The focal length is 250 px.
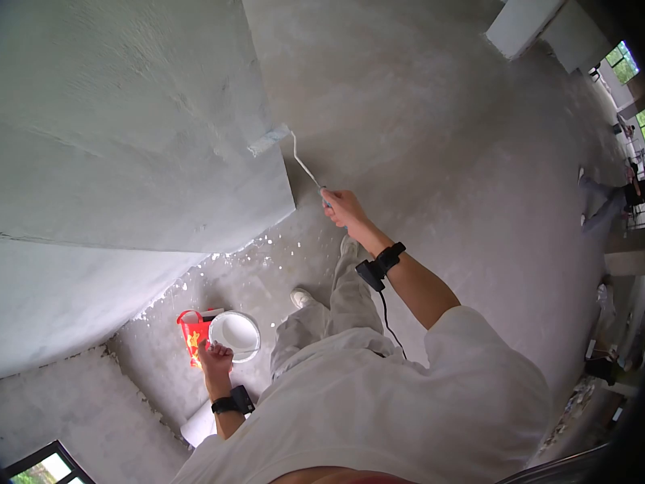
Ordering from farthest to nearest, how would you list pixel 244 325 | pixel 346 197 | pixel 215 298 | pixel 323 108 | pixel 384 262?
pixel 323 108, pixel 215 298, pixel 244 325, pixel 346 197, pixel 384 262

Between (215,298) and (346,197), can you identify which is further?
(215,298)

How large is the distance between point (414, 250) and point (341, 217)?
124.5 cm

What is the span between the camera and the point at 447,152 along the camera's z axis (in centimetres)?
181.1

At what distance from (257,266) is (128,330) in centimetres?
119.1

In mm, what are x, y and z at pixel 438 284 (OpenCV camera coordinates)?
(222, 81, 432)

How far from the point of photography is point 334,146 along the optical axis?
5.538 feet

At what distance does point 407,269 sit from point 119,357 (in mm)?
2185

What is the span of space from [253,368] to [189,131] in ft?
5.064

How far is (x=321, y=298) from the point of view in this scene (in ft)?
5.033

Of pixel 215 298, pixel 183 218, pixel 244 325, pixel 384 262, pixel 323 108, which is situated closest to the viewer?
pixel 384 262

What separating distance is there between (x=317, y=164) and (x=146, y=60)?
153.0 cm

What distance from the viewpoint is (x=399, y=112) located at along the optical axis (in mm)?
1726

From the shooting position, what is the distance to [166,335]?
142.8cm

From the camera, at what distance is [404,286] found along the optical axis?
44.8 centimetres

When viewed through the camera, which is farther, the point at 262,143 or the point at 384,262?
the point at 262,143

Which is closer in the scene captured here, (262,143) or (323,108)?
(262,143)

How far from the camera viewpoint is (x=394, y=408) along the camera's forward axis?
204 millimetres

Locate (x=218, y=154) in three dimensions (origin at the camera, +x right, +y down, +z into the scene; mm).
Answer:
(-224, -192, 481)

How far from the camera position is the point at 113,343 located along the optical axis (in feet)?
4.372

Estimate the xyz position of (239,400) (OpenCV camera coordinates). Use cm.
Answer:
(-17.8, 36.4, 45.5)

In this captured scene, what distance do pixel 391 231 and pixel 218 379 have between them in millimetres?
1380

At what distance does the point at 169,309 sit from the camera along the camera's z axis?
1.449 m
